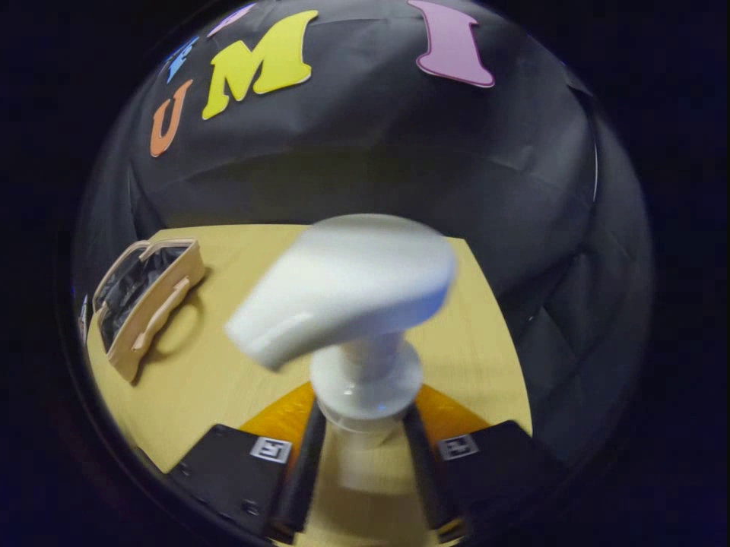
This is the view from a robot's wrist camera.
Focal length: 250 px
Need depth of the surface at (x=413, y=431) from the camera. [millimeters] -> I'd estimate 92 millimeters.
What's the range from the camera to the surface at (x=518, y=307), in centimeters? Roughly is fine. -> Maybe 67 centimeters.
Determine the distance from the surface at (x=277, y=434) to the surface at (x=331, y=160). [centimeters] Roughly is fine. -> Around 54 centimeters, point to point.
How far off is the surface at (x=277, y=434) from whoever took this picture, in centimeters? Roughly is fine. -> The depth is 8 centimeters.
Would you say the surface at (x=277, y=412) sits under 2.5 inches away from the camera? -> No.
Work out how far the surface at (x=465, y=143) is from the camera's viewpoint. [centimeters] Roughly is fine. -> Close to 42 centimeters.
